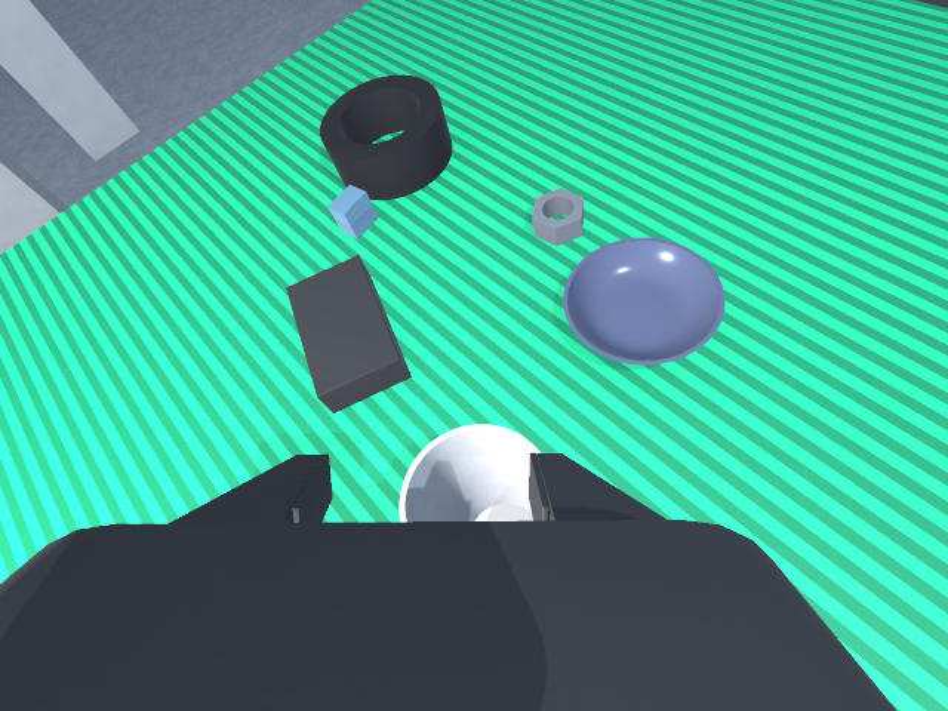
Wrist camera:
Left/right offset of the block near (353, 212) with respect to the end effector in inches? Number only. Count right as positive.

-3.5

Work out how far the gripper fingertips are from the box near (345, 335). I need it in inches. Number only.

10.9

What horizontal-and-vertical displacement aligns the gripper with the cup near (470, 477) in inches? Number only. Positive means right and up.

[+0.4, -3.3]

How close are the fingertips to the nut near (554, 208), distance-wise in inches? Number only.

14.0

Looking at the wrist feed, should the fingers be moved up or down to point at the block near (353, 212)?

up

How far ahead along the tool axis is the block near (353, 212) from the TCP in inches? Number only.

14.2

